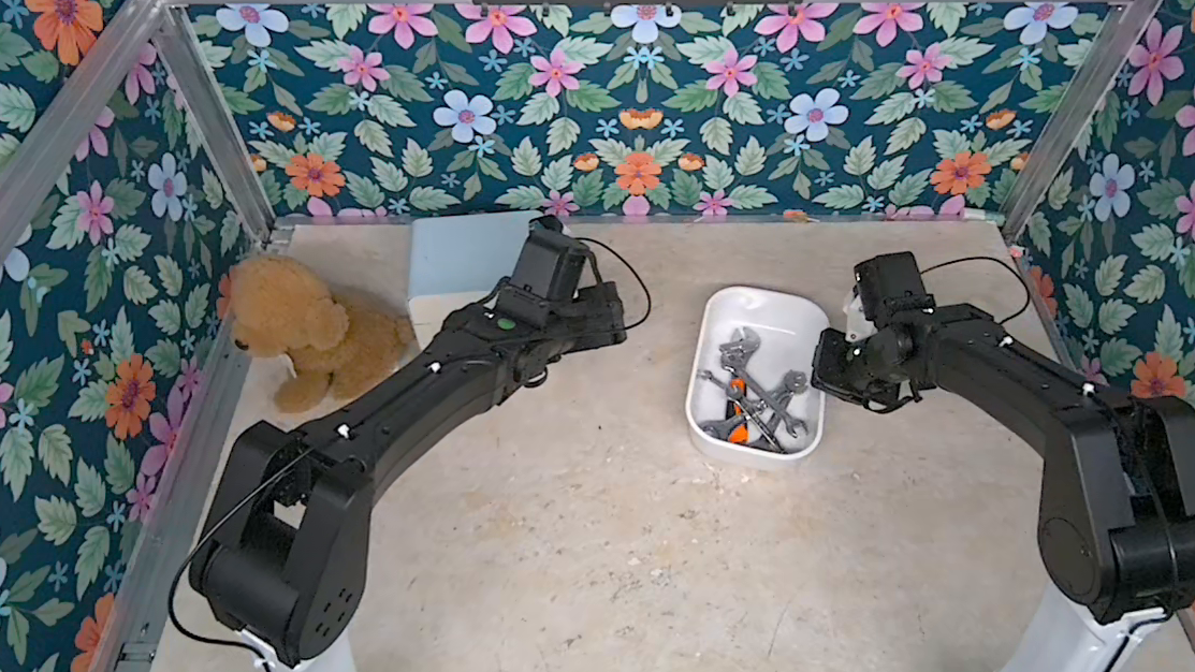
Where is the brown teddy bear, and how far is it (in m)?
(272, 305), 0.897 m
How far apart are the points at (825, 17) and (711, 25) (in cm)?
14.4
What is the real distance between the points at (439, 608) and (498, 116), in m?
0.652
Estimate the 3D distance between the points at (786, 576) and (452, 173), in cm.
73.4
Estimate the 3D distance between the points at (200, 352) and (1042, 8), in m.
1.212
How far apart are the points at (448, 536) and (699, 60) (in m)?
0.686
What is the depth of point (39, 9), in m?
0.796
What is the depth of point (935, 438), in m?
0.990
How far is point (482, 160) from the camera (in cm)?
118.1
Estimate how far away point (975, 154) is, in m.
1.180
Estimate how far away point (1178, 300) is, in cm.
92.5
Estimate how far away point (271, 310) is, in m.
0.893
